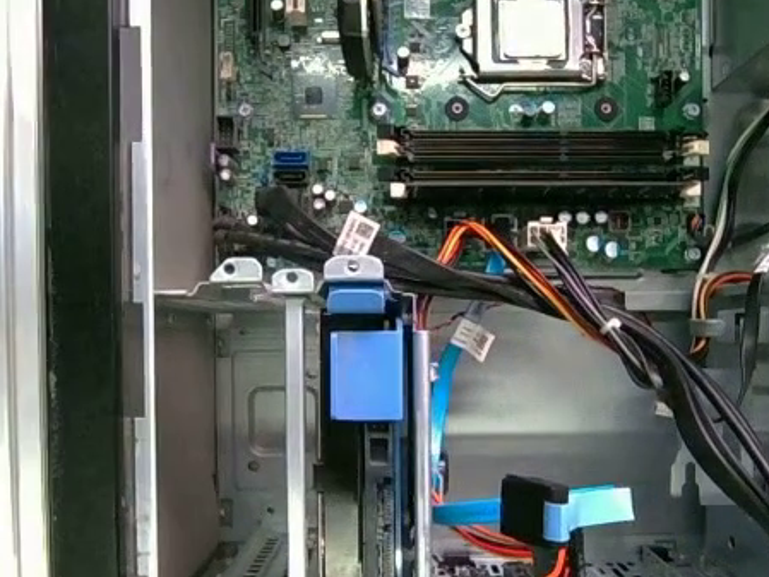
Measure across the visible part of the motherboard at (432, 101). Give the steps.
Actual size ≈ 24.3 cm
Endpoints: (218, 101), (703, 101)
Apparent size = 703 - 218 = 485 px
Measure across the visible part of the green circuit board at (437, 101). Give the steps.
Actual size ≈ 24.2 cm
Endpoints: (218, 101), (701, 101)
Apparent size = 701 - 218 = 483 px
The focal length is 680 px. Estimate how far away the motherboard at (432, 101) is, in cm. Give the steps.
Depth = focal length · actual size / apparent size = 680 · 24.3 / 485 = 34.1 cm
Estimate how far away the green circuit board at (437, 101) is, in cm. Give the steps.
Depth = focal length · actual size / apparent size = 680 · 24.2 / 483 = 34.1 cm
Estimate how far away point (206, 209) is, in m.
0.326
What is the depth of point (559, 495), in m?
0.145
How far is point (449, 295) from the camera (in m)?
0.287
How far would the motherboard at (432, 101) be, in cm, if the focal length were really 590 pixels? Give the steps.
Depth = focal length · actual size / apparent size = 590 · 24.3 / 485 = 29.6 cm
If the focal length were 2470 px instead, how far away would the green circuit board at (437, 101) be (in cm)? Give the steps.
Depth = focal length · actual size / apparent size = 2470 · 24.2 / 483 = 123.8 cm
